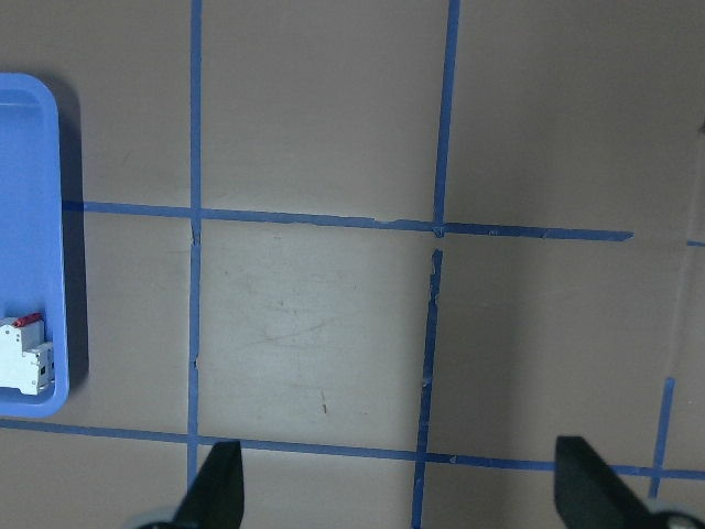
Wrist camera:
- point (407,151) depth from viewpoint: 49 centimetres
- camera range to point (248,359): 53 centimetres
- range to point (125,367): 54 centimetres
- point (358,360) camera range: 52 centimetres
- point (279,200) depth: 50 centimetres
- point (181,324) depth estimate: 53 centimetres
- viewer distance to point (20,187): 51 centimetres
